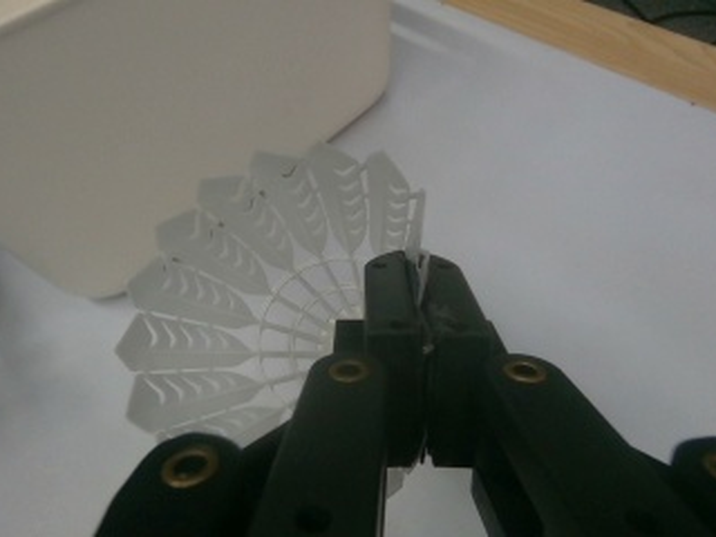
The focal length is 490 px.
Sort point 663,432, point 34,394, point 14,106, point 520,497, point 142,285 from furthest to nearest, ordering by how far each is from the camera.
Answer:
point 34,394, point 663,432, point 14,106, point 142,285, point 520,497

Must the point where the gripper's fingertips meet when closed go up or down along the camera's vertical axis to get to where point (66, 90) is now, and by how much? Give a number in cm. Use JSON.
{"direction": "up", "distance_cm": 7.0}

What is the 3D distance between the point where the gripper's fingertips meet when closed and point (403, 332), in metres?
0.034

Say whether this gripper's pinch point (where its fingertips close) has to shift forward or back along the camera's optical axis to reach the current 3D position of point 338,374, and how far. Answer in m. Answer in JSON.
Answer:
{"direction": "back", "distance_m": 0.041}

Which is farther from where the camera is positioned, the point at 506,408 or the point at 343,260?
the point at 343,260

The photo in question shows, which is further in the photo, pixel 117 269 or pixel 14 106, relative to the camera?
pixel 117 269

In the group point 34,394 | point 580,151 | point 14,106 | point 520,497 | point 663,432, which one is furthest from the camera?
point 580,151

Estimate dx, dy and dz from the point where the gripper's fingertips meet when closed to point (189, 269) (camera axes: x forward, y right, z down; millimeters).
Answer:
(36, -61, -6)

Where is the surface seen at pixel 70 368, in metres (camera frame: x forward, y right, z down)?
(0.247, -0.146, 0.051)

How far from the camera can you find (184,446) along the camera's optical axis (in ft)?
0.197

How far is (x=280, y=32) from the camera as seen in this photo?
22.4 cm

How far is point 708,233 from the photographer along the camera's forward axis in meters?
0.254

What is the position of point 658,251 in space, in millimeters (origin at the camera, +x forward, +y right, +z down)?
(251, 157, -9)

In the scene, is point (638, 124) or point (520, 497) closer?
point (520, 497)

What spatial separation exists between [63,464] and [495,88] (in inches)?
12.95

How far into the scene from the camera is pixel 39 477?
219 mm

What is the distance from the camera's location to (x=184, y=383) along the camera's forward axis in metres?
0.141

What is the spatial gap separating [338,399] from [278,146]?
226mm

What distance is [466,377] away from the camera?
7.7 cm

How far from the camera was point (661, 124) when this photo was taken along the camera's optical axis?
29.7cm

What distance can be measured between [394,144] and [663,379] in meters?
0.195

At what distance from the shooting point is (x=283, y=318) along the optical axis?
0.545 ft

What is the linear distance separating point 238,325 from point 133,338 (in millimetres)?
33

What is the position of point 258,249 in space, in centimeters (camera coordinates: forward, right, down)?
(16.1, -3.3, -0.6)

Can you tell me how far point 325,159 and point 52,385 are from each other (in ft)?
0.623

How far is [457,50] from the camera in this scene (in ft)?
1.165

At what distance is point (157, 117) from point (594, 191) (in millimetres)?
230
